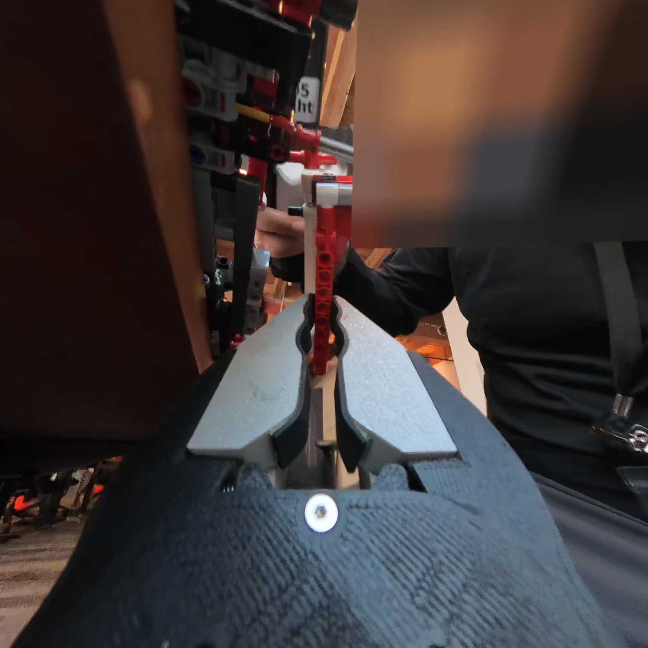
Q: What's the camera depth reading for the red holed beam located at <323, 266>? [cm]
A: 11.0
Q: What's the camera depth reading for the large lego model located at <238, 123>? [cm]
A: 8.7
Q: What's the camera depth reading for point <406, 413>? [cm]
A: 7.3
Q: What's the camera depth reading for point <264, 178>? [cm]
A: 11.5
